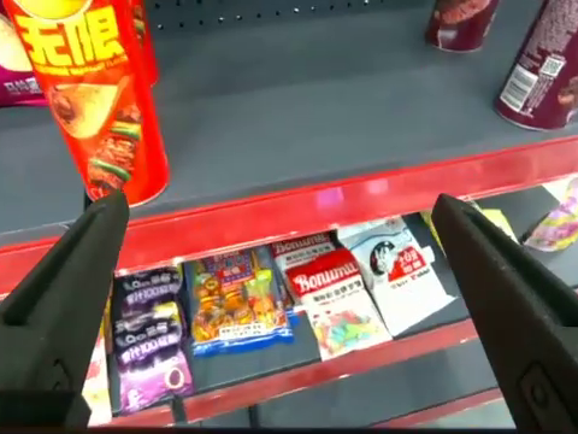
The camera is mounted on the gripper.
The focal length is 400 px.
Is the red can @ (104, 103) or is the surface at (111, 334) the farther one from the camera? That's the surface at (111, 334).
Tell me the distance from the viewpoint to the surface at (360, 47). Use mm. Maybe 463 millimetres.
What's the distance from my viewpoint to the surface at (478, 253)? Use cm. The camera is 10.6 centimetres from the surface at (478, 253).
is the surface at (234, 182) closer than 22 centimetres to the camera No.
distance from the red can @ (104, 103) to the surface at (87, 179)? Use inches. It comes to 2.6 inches.
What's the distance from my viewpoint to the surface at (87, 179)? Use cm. Roughly 25.8 centimetres.
